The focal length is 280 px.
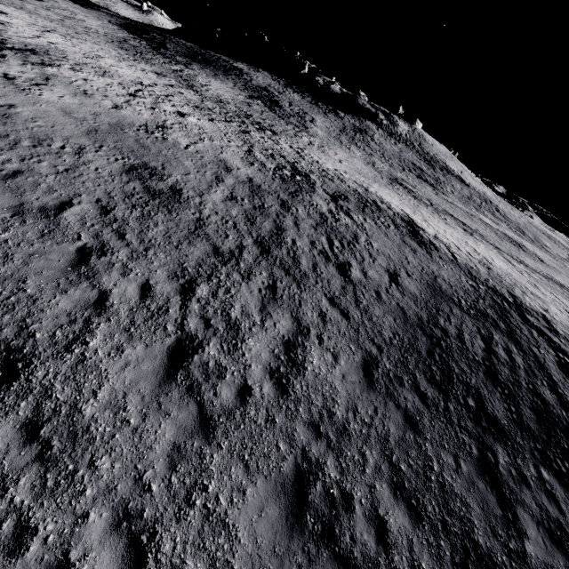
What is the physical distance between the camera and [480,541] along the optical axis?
6.61 metres

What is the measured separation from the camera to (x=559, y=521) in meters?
7.62

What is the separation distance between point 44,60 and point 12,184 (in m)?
14.0

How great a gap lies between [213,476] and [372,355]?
615 cm

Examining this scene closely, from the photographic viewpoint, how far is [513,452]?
8734 millimetres

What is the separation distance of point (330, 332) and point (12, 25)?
30295 mm

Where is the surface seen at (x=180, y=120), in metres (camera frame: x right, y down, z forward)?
(-6.95, -10.91, 18.92)

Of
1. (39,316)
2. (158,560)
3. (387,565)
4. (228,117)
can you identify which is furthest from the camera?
(228,117)

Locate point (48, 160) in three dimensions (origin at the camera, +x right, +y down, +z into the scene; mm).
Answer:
(-8511, -4472, 10258)

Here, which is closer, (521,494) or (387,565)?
(387,565)

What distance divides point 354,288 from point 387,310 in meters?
1.61

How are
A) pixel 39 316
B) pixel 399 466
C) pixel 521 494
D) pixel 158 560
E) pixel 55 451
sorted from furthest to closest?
pixel 521 494 > pixel 399 466 > pixel 39 316 > pixel 55 451 > pixel 158 560

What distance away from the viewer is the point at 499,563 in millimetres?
6418

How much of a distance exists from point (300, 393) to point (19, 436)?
5810mm

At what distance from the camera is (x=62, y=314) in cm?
680

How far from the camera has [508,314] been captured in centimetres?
1560

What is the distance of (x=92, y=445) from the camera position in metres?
5.39

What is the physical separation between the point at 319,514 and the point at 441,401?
5580 millimetres

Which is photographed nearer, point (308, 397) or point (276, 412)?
point (276, 412)

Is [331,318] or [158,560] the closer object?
[158,560]

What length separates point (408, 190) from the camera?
40.6m

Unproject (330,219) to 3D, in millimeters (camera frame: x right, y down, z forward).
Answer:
(2635, -3761, 16375)

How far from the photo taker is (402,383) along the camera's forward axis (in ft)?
30.4
